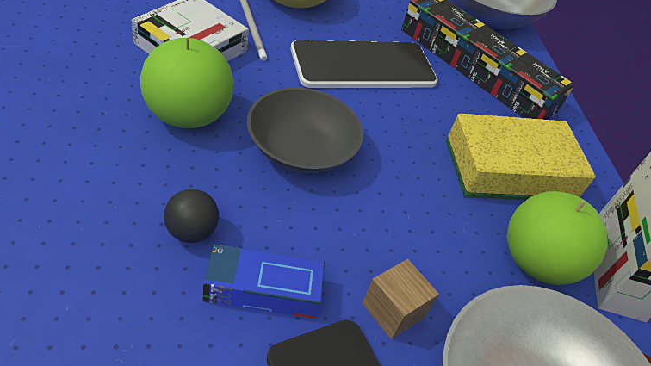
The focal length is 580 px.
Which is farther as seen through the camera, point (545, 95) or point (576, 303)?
point (545, 95)

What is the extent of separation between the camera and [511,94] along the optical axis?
2.006ft

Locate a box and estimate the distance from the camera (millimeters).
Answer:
(486, 57), 615 millimeters

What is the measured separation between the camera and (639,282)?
43.2cm

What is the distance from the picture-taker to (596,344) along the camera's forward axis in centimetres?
41.3

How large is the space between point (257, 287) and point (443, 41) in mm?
382

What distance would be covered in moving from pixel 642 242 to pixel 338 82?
307 mm

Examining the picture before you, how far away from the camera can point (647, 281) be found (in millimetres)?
429

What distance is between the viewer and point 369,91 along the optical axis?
59.8 cm

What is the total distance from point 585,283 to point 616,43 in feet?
7.737

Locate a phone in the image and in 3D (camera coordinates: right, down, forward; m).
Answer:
(362, 65), at (0.038, -0.124, 0.612)

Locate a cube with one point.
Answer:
[399,298]

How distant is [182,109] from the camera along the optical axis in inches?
18.65

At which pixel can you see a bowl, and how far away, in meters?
[304,129], 0.537 meters

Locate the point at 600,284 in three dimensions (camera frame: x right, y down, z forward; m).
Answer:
(0.222, 0.082, 0.471)

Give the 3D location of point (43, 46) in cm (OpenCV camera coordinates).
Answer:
(-26.9, -13.1, 55.6)

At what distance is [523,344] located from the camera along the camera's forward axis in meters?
0.422

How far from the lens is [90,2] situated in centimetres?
61.5

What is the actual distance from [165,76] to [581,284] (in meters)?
0.377

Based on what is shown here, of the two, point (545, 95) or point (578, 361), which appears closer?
point (578, 361)
